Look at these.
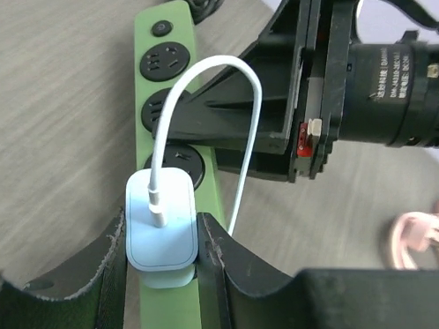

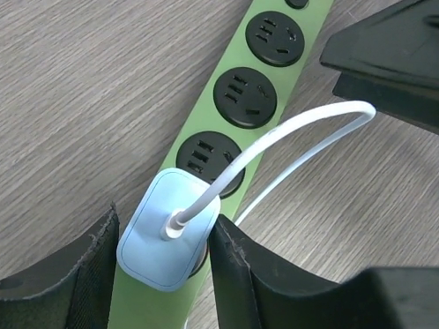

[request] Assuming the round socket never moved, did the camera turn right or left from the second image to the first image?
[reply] right
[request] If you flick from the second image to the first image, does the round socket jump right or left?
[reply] left
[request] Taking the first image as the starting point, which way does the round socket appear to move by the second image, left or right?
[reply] right
